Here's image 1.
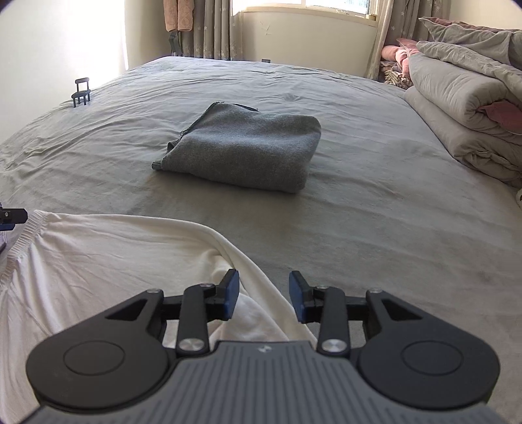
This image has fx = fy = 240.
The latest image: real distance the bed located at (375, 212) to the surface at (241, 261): 19 cm.
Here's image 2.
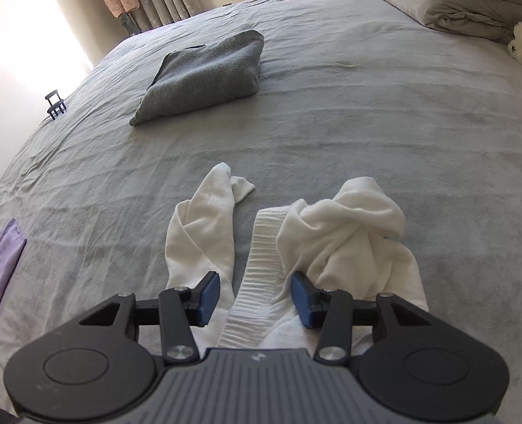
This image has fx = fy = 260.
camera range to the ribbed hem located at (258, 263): 15 cm.
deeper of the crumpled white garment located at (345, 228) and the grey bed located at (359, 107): The grey bed.
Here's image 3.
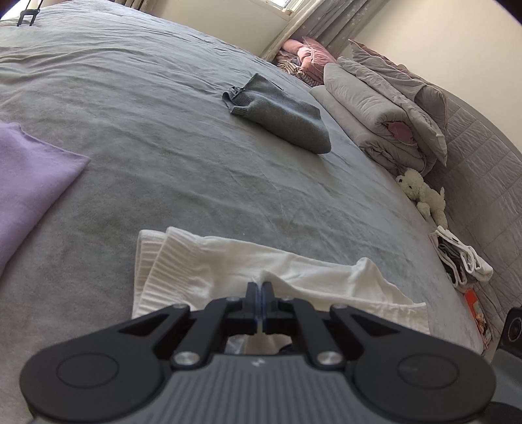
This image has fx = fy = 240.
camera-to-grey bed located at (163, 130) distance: 25 cm.
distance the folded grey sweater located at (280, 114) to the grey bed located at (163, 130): 23 cm.
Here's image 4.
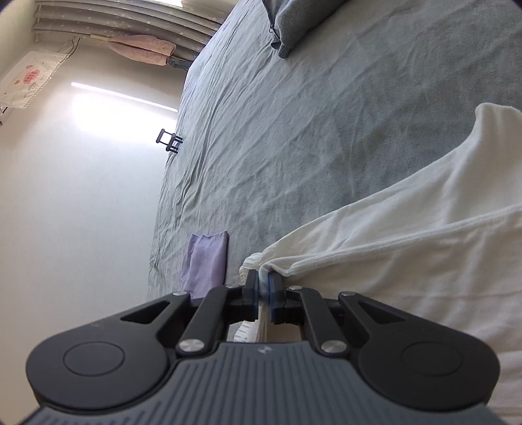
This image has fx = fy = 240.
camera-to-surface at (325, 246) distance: 18 cm.
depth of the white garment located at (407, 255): 12 cm.
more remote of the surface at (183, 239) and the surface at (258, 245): The surface at (183, 239).
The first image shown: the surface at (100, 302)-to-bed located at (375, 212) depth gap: 11 cm.
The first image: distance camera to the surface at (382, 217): 29 cm.
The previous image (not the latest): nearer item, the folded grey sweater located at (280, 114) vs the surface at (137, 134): The surface at (137, 134).
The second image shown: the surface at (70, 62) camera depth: 142 cm.
